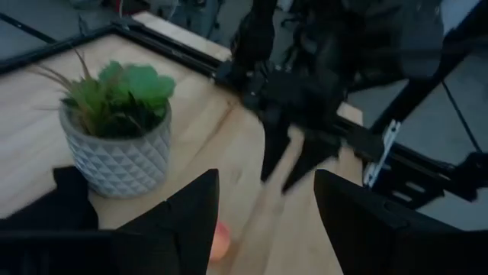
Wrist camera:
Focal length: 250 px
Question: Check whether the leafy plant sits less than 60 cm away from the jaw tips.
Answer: Yes

